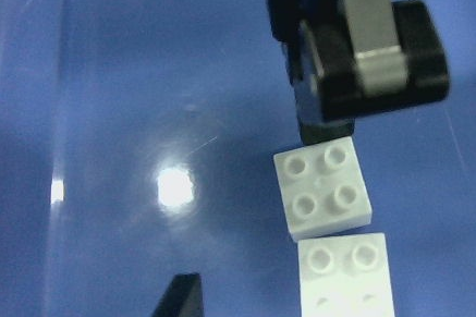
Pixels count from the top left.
For the fingertips to be even with the block near (326,200), the arm must advance 3.2 centimeters.
Seen from the wrist camera, the block near (326,200) is offset from the fingertips by 0.8 centimeters to the left.
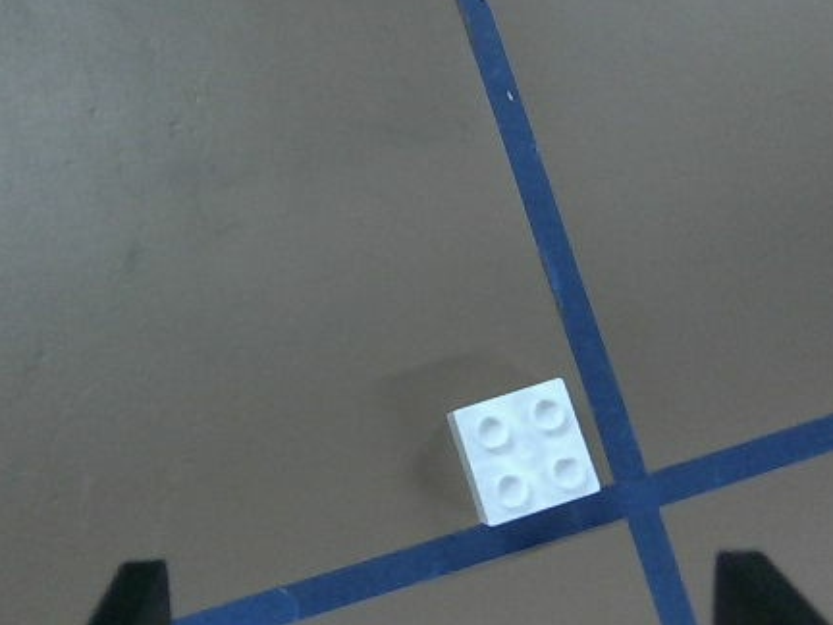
For the fingertips to be even with the block, the arm must advance 8.2 centimeters.
Seen from the wrist camera, the block is offset from the fingertips by 2.9 centimeters to the right.
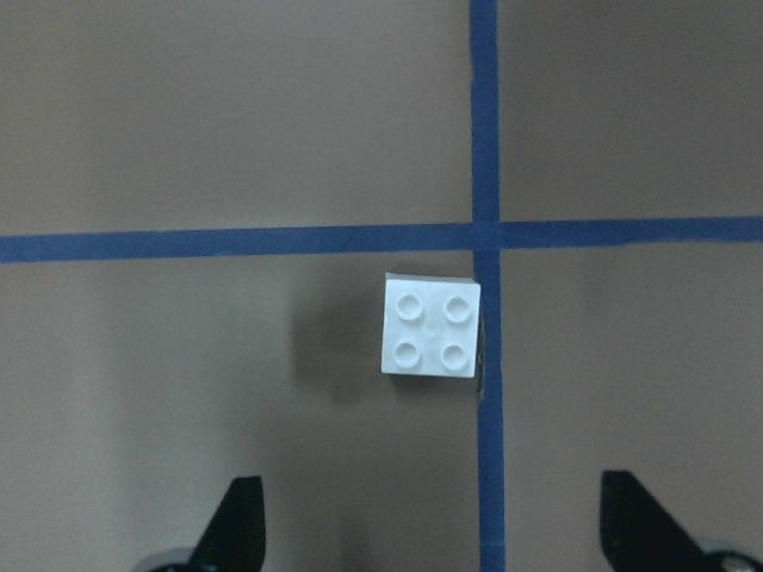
For the fingertips to be even with the block, the arm must advance 2.8 centimeters.
